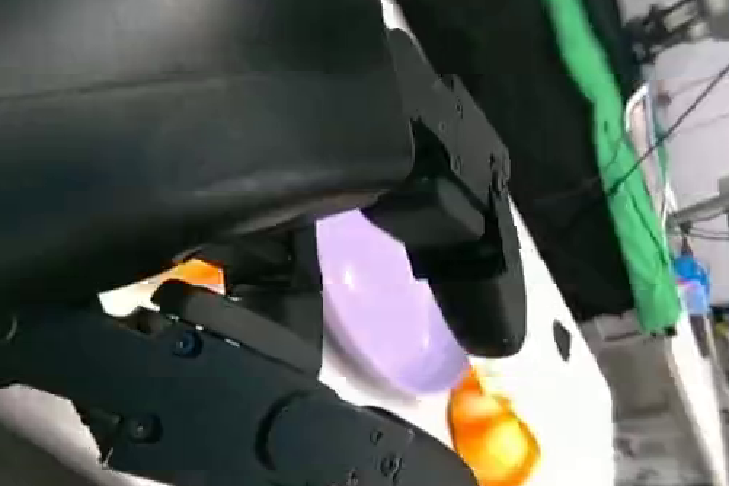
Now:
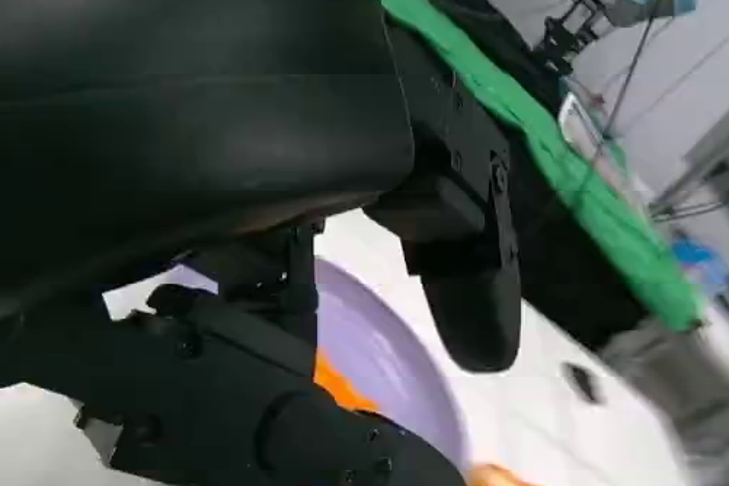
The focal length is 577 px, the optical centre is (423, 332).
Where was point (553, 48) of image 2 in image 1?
[645, 36]
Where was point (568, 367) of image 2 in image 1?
[555, 322]
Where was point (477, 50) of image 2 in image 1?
[581, 11]
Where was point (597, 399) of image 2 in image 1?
[568, 355]
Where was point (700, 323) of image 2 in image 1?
[673, 332]
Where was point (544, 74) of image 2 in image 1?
[630, 57]
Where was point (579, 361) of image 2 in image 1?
[566, 322]
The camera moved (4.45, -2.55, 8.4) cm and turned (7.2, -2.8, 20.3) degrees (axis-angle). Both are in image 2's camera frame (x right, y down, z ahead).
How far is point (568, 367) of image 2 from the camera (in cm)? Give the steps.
Match in image 1: (555, 322)
Lens distortion: small
With the camera's turn undone = (555, 322) rotated by (-7.2, 2.8, -20.3) degrees = (585, 343)
Shift in y = 343 - 367 = -24 px
Pixels from centre = 343 - 332 = 11 px
Depth = (focal length · move down - pixels from centre · move ahead) / shift = (577 · (-2.55) - 11 · 8.4) / (-24) = (-1471.35 - 92.4) / (-24) = -1563.75 / (-24) = 65.2 cm
